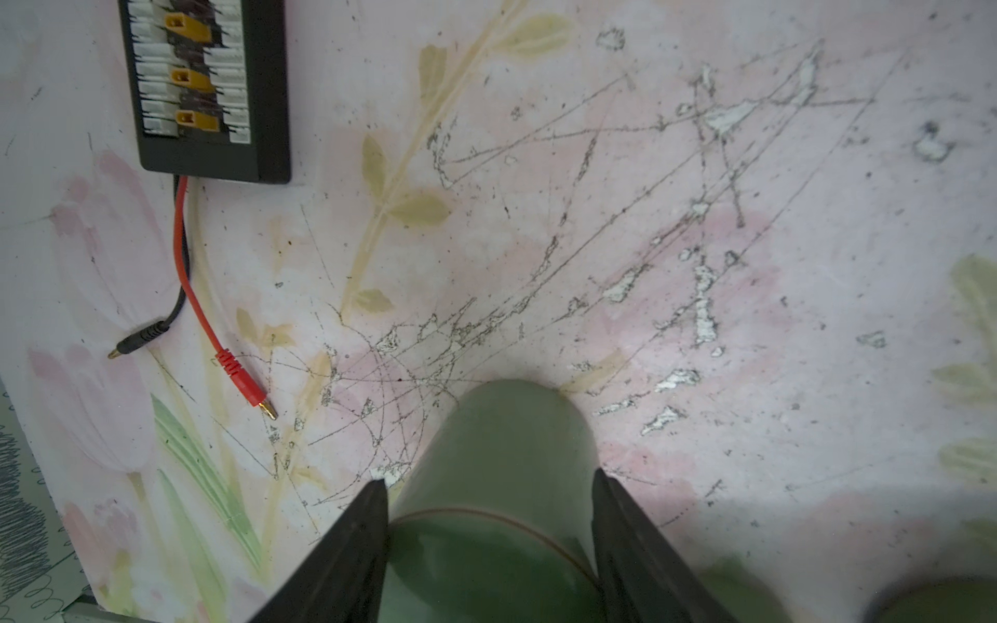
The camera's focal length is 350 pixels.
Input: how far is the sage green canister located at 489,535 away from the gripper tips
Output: around 1.0 centimetres
